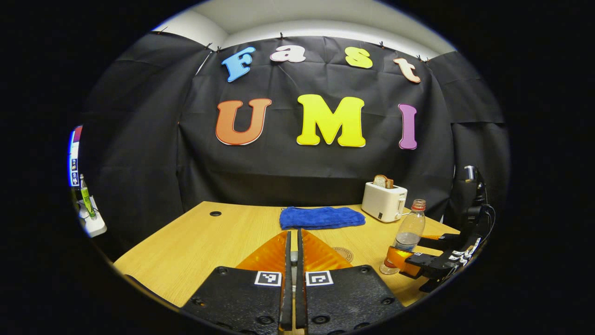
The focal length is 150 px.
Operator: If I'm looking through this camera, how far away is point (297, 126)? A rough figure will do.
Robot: ~0.68 metres
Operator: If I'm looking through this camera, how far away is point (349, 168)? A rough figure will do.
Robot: ~0.68 metres
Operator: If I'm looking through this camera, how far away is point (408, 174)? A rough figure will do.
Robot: ~0.66 metres
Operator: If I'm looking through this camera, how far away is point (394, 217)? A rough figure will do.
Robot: ~0.47 metres
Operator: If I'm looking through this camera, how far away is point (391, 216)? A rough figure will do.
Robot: ~0.47 metres
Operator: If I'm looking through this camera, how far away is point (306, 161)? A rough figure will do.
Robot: ~0.68 metres
